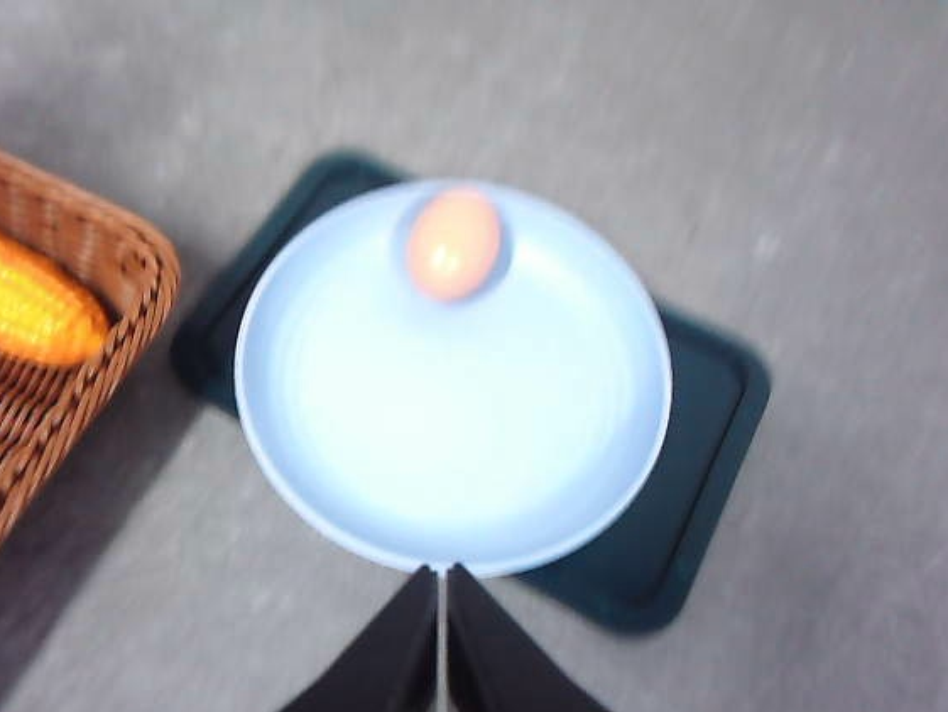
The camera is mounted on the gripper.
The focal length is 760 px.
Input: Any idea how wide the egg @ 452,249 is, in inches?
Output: 1.7 in.
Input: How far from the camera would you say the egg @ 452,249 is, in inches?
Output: 14.2 in.
